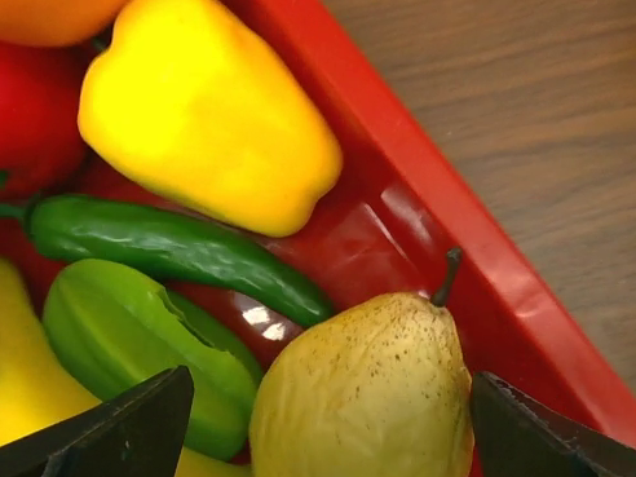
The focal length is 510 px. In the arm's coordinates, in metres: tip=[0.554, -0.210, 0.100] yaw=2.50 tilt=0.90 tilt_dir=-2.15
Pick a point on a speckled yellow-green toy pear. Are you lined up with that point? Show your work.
Speckled yellow-green toy pear: pixel (362, 437)
Where the gripper would land, going straight down: (329, 382)
Gap right in the picture ≈ 0.010 m
Gap up in the picture ≈ -0.012 m
Picture right, in the arm's axes = (cos(yaw), sin(yaw)) = (cos(2.50), sin(2.50)) = (-0.801, 0.598)
Picture up, in the arm's axes = (-sin(yaw), cos(yaw)) = (-0.598, -0.801)
Move = gap right · picture right + gap up · picture up = 0.010 · (-0.801, 0.598) + (-0.012) · (-0.598, -0.801) = (-0.001, 0.016) m
Goal = tip + move = (0.554, -0.210) + (-0.001, 0.016) = (0.553, -0.194) m
Distance to move = √((-0.001)² + 0.016²) = 0.016 m
Lined up (within 0.02 m)? 0.016 < 0.02, so yes
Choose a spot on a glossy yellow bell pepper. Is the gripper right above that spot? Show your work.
Glossy yellow bell pepper: pixel (208, 106)
Where the gripper would land, going straight down: (329, 382)
Gap right in the picture ≈ -0.038 m
Gap up in the picture ≈ 0.084 m
Picture right, in the arm's axes = (cos(yaw), sin(yaw)) = (cos(2.50), sin(2.50)) = (-0.801, 0.598)
Picture up, in the arm's axes = (-sin(yaw), cos(yaw)) = (-0.598, -0.801)
Move = gap right · picture right + gap up · picture up = -0.038 · (-0.801, 0.598) + 0.084 · (-0.598, -0.801) = (-0.020, -0.090) m
Goal = tip + move = (0.554, -0.210) + (-0.020, -0.090) = (0.534, -0.300) m
Distance to move = √((-0.020)² + (-0.090)²) = 0.092 m
Lined up (within 0.02 m)? 0.092 ≥ 0.02, so no
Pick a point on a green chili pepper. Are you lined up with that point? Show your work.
Green chili pepper: pixel (169, 242)
Where the gripper would land, going straight down: (329, 382)
Gap right in the picture ≈ -0.066 m
Gap up in the picture ≈ 0.048 m
Picture right, in the arm's axes = (cos(yaw), sin(yaw)) = (cos(2.50), sin(2.50)) = (-0.801, 0.598)
Picture up, in the arm's axes = (-sin(yaw), cos(yaw)) = (-0.598, -0.801)
Move = gap right · picture right + gap up · picture up = -0.066 · (-0.801, 0.598) + 0.048 · (-0.598, -0.801) = (0.024, -0.078) m
Goal = tip + move = (0.554, -0.210) + (0.024, -0.078) = (0.578, -0.288) m
Distance to move = √(0.024² + (-0.078)²) = 0.082 m
Lined up (within 0.02 m)? 0.082 ≥ 0.02, so no
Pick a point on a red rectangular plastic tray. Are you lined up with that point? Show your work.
Red rectangular plastic tray: pixel (454, 242)
Where the gripper would land, going straight down: (329, 382)
Gap right in the picture ≈ 0.036 m
Gap up in the picture ≈ 0.041 m
Picture right, in the arm's axes = (cos(yaw), sin(yaw)) = (cos(2.50), sin(2.50)) = (-0.801, 0.598)
Picture up, in the arm's axes = (-sin(yaw), cos(yaw)) = (-0.598, -0.801)
Move = gap right · picture right + gap up · picture up = 0.036 · (-0.801, 0.598) + 0.041 · (-0.598, -0.801) = (-0.053, -0.011) m
Goal = tip + move = (0.554, -0.210) + (-0.053, -0.011) = (0.501, -0.221) m
Distance to move = √((-0.053)² + (-0.011)²) = 0.054 m
Lined up (within 0.02 m)? 0.054 ≥ 0.02, so no
